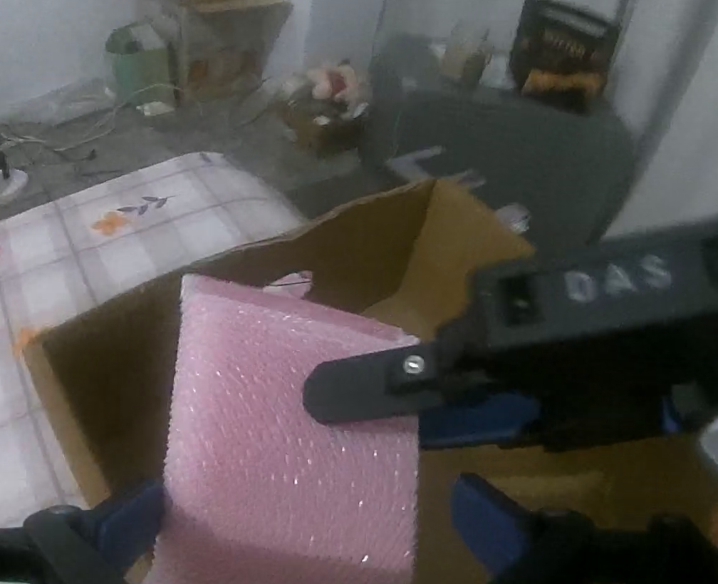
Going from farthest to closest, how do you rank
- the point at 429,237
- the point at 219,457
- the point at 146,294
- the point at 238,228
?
the point at 238,228, the point at 429,237, the point at 146,294, the point at 219,457

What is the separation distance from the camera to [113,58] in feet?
4.58

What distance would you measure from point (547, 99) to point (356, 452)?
1.05 metres

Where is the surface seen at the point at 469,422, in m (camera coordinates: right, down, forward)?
(0.035, 0.040, 0.162)

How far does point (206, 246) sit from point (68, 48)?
1542mm

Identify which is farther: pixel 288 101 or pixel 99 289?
pixel 288 101

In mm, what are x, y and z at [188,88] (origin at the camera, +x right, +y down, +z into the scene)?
(-507, -637, 1494)

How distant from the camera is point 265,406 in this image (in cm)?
13.9

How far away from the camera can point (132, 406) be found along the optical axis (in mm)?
291

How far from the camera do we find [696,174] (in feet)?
3.25

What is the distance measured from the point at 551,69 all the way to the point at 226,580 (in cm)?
107.5

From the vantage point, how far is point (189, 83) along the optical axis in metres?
1.49

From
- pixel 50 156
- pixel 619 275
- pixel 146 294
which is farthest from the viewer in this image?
pixel 50 156

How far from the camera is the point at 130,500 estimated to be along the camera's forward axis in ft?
0.36

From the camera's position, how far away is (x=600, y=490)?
0.31 m

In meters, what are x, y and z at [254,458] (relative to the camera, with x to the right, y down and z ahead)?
(-0.027, 0.043, 0.133)

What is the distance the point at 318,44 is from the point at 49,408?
4.886 ft

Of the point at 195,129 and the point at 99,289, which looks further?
the point at 195,129

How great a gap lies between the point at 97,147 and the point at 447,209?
133.3 cm

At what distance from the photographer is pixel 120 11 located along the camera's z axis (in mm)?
1503

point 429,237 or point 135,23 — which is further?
point 135,23

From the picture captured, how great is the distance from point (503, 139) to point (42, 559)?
1.07 metres

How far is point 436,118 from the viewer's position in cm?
97.6
